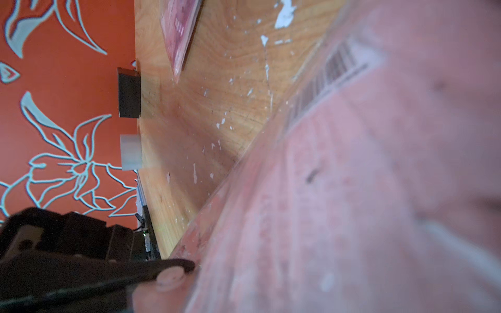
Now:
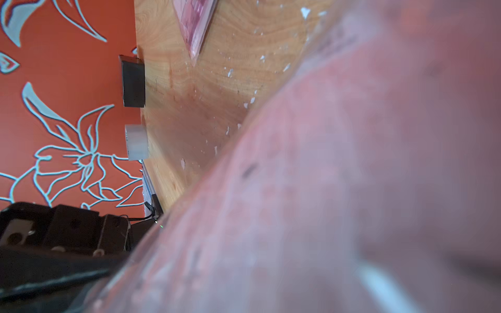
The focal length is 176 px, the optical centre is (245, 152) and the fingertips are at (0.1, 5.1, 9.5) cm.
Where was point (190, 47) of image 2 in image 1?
[173, 65]
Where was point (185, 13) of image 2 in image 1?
[169, 32]
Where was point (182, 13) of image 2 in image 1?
[167, 32]
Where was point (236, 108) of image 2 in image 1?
[210, 127]
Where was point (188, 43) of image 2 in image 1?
[172, 61]
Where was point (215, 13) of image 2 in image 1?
[194, 34]
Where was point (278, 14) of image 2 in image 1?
[243, 39]
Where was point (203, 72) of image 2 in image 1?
[185, 90]
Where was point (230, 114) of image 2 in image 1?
[205, 132]
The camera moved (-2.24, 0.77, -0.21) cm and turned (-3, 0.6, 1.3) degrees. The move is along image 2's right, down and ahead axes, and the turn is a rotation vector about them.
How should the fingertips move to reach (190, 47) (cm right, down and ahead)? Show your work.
Same point in image 1: (173, 65)
Lens distortion: small
Corrected for the turn = (173, 65) rotated by (3, -0.6, -1.3) degrees = (167, 55)
Parallax in x = 167 - 190 = -23 px
Pixels from centre = 167 - 245 = -78 px
Depth = (focal length · move right - pixels from centre · move ahead) / parallax = (176 · (-2.24) - (-78) · (-0.21)) / (-23) = (-394.24 - 16.38) / (-23) = -410.62 / (-23) = 17.9 cm
Right of the camera ≈ -5.6 cm
Down from the camera ≈ -10.1 cm
From the fingertips = (right, down, depth) - fingertips = (-5.6, -10.1, 17.9) - (0.1, 5.1, 9.5) = (-5.7, -15.2, 8.4) cm
Between the fingers? no
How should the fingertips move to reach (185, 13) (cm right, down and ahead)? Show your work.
Same point in image 1: (169, 32)
Lens distortion: small
Corrected for the turn = (169, 32) rotated by (3, -0.6, -1.3) degrees = (161, 19)
Parallax in x = 161 - 185 = -24 px
Pixels from centre = 161 - 245 = -84 px
Depth = (focal length · move right - pixels from centre · move ahead) / parallax = (176 · (-2.24) - (-84) · (-0.21)) / (-24) = (-394.24 - 17.64) / (-24) = -411.88 / (-24) = 17.2 cm
Right of the camera ≈ -5.9 cm
Down from the camera ≈ -12.7 cm
From the fingertips = (right, down, depth) - fingertips = (-5.9, -12.7, 17.2) - (0.1, 5.1, 9.5) = (-6.0, -17.8, 7.7) cm
Between the fingers? no
